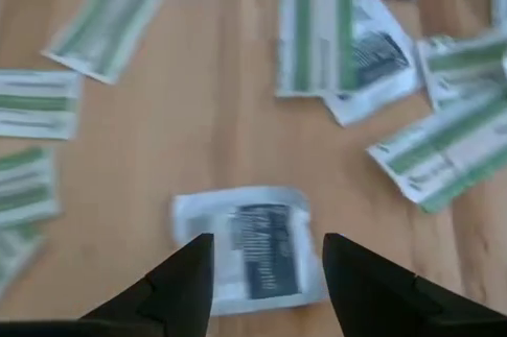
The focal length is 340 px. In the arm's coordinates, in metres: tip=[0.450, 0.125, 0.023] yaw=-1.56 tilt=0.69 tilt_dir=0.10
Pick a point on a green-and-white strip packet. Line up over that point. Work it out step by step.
Green-and-white strip packet: pixel (94, 46)
Going straight down, the gripper lands at: (272, 255)
Gap right in the picture: about -0.082 m
Gap up in the picture: about 0.097 m
Picture right, in the arm's axes = (cos(yaw), sin(yaw)) = (cos(-1.56), sin(-1.56)) = (0.011, -1.000)
Picture up, in the arm's axes = (-sin(yaw), cos(yaw)) = (1.000, 0.011)
Move = gap right * picture right + gap up * picture up = -0.082 * (0.011, -1.000) + 0.097 * (1.000, 0.011) = (0.096, 0.083) m
Goal = tip + move = (0.450, 0.125) + (0.096, 0.083) = (0.546, 0.208) m
Distance to move = sqrt(0.096^2 + 0.083^2) = 0.127 m
Lined up already (within 0.02 m)? 0.127 >= 0.02, so no
